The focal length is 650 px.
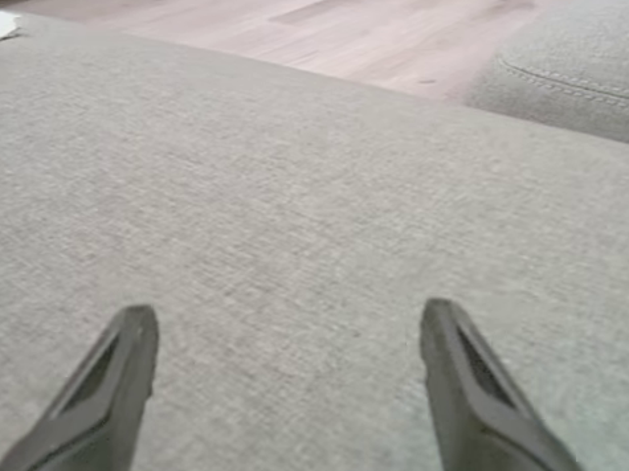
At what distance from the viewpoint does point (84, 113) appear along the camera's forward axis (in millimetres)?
245

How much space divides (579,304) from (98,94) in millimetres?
205

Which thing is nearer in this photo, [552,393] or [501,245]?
[552,393]

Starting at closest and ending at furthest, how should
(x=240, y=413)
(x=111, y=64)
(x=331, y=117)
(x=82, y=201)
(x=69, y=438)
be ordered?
(x=69, y=438) < (x=240, y=413) < (x=82, y=201) < (x=331, y=117) < (x=111, y=64)

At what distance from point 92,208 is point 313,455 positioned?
0.342 ft

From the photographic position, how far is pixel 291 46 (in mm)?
1578

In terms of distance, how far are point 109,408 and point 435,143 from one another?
0.169 meters

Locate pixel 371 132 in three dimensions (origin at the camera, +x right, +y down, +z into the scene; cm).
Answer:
(2.0, -3.6, 23.5)

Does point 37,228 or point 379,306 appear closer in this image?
point 379,306

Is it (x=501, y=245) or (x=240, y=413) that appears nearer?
(x=240, y=413)

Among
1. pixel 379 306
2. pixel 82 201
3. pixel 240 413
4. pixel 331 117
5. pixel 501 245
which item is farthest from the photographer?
pixel 331 117

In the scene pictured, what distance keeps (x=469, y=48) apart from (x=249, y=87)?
1361 millimetres

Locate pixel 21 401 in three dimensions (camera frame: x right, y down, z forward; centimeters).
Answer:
(-5.5, 3.1, 11.7)

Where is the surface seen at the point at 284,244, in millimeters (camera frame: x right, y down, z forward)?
(-8, 2, 162)

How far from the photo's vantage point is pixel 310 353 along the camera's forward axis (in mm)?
127

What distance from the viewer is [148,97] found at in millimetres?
265

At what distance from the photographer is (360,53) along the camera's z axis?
4.989 feet

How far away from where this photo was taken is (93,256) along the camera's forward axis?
0.158 m

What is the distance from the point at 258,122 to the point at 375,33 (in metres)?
1.502

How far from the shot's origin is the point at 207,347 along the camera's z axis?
129 mm

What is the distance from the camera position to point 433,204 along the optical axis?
0.597 ft

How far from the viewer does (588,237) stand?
0.547ft

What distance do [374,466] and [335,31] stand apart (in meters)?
1.675
